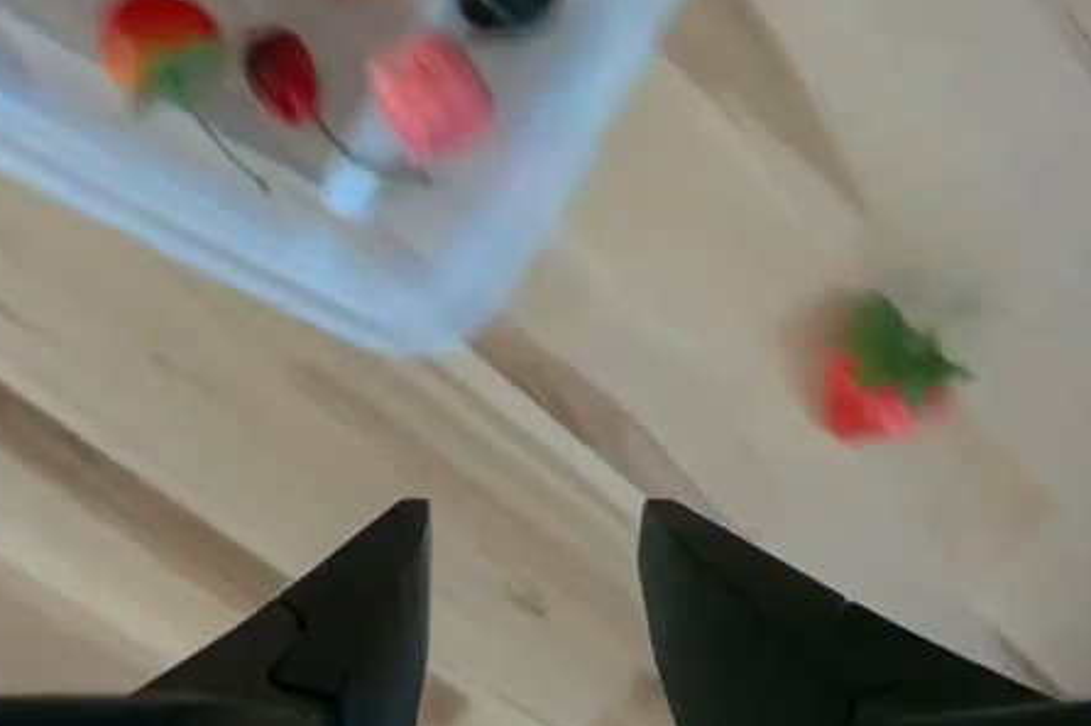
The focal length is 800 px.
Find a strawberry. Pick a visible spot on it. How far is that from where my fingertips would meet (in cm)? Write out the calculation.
Where the fingertips would meet: at (551, 542), depth: about 11.0 cm
Strawberry: at (894, 380), depth: about 23.7 cm
Forward = object depth - fingertip depth = 23.7 - 11.0 = 12.7 cm
Right of the fingertips: about 11.5 cm
Down from the fingertips: about -2.6 cm
Straight-line distance = sqrt(forward^2 + right^2 + down^2) = sqrt(12.7^2 + 11.5^2 + (-2.6)^2) = 17.3 cm
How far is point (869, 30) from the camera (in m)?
0.217
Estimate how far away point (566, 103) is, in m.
0.212
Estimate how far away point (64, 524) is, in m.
0.228
